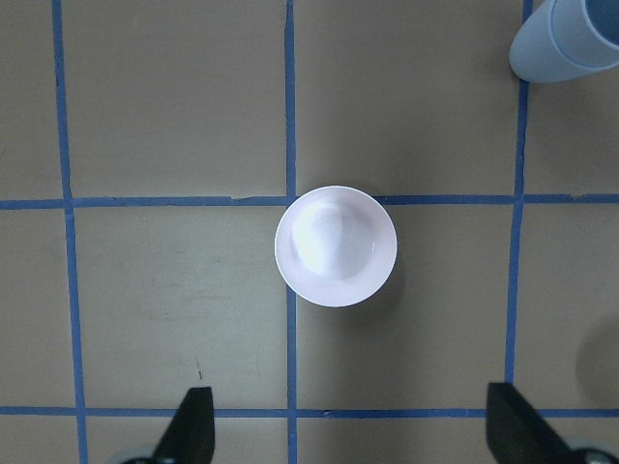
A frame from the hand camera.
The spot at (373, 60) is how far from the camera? Roughly 454mm.
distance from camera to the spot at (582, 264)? Roughly 478mm.
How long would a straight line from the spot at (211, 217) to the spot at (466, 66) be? Roughly 304mm.
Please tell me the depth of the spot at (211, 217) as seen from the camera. Roughly 480mm.
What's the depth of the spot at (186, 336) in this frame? Roughly 498mm.
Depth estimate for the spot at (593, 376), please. Roughly 494mm.
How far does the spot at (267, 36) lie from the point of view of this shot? Roughly 453mm.
